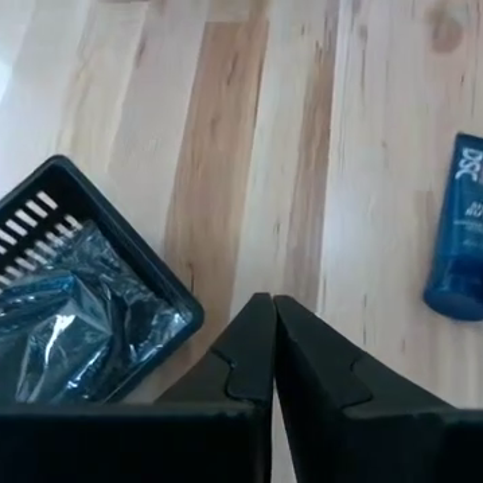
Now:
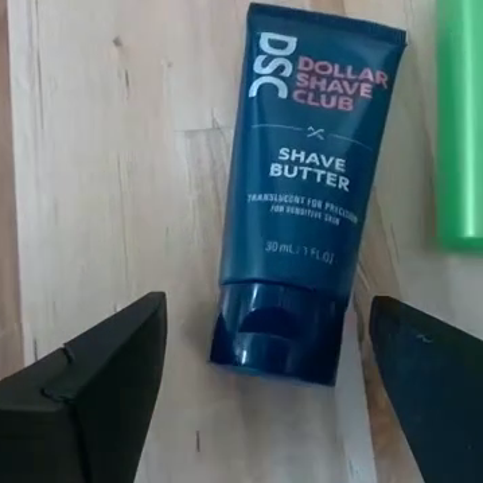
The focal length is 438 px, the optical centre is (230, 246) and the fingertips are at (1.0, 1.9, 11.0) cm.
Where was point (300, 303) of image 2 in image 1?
[476, 268]
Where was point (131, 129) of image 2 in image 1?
[386, 186]
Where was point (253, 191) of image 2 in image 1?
[456, 219]
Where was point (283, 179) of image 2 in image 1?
[472, 216]
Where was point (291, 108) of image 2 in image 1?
[478, 185]
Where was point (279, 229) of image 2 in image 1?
[469, 236]
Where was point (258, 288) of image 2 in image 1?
[455, 260]
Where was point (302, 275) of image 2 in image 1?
[478, 256]
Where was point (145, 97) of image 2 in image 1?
[395, 172]
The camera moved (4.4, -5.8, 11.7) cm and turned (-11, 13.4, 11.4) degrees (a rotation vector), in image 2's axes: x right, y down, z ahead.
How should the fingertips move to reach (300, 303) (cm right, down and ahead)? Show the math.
In image 1: (476, 268)
Lens distortion: small
Corrected for the turn = (476, 268) rotated by (11, -13.4, -11.4) degrees = (350, 150)
Shift in y = 150 - 303 = -153 px
Pixels from centre = 150 - 246 = -96 px
Depth = (focal length · move down - pixels from centre · move ahead) / shift = (438 · (-5.8) - (-96) · 11.7) / (-153) = (-2540.4 - (-1123.2)) / (-153) = -1417.2 / (-153) = 9.3 cm
Right of the camera = (x - centre x) · depth / focal length = (300 - 230) · 9.3 / 438 = 1.5 cm
Down from the camera = (y - centre y) · depth / focal length = (303 - 246) · 9.3 / 438 = 1.2 cm
From the fingertips = (right, down, depth) - fingertips = (1.5, 1.2, 9.3) - (1.0, 1.9, 11.0) = (0.5, -0.7, -1.7) cm
If I closed now, would that point be between the fingertips? maybe
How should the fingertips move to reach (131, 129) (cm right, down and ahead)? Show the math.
In image 1: (386, 186)
Lens distortion: small
Corrected for the turn = (386, 186) rotated by (11, -13.4, -11.4) degrees = (260, 82)
Shift in x = 260 - 131 = 129 px
Pixels from centre = 260 - 230 = 30 px
Depth = (focal length · move right - pixels from centre · move ahead) / shift = (438 · 4.4 - 30 · 11.7) / 129 = (1927.2 - 351) / 129 = 1576.2 / 129 = 12.2 cm
Right of the camera = (x - centre x) · depth / focal length = (131 - 230) · 12.2 / 438 = -2.8 cm
Down from the camera = (y - centre y) · depth / focal length = (129 - 246) · 12.2 / 438 = -3.3 cm
From the fingertips = (right, down, depth) - fingertips = (-2.8, -3.3, 12.2) - (1.0, 1.9, 11.0) = (-3.8, -5.2, 1.2) cm
If I closed now, would that point be between the fingertips? no
